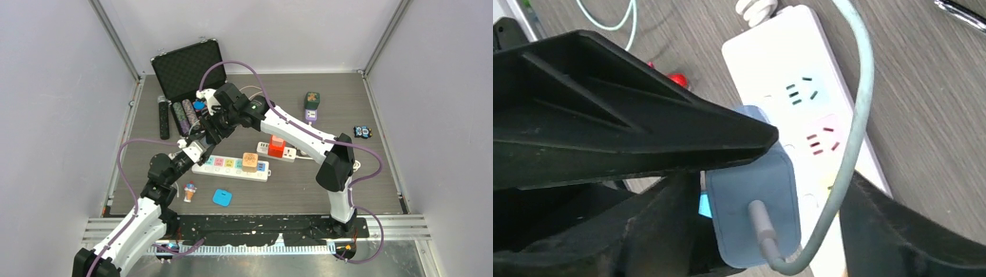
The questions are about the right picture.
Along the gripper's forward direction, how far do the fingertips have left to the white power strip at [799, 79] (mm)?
145

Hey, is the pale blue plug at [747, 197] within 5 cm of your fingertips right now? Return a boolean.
true

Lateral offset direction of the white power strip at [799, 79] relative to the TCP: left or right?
right

